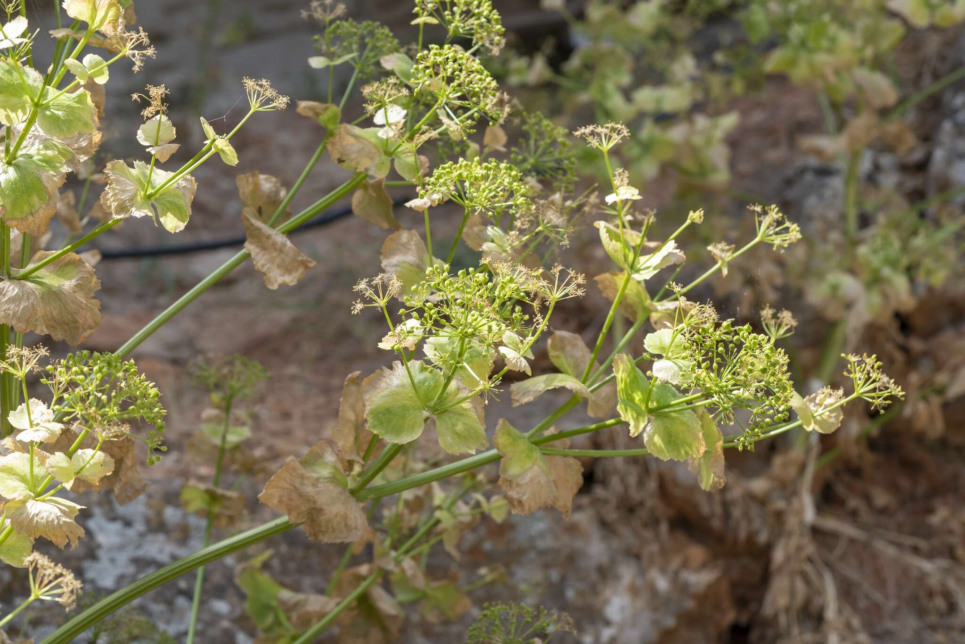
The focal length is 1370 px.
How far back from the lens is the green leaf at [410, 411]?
87.5 cm
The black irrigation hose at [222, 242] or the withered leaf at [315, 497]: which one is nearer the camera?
The withered leaf
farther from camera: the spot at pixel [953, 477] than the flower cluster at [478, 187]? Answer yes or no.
Yes
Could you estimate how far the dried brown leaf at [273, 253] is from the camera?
96.2 cm
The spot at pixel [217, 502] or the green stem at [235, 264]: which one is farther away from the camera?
The spot at pixel [217, 502]
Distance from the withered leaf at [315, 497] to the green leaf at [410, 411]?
8.8 cm
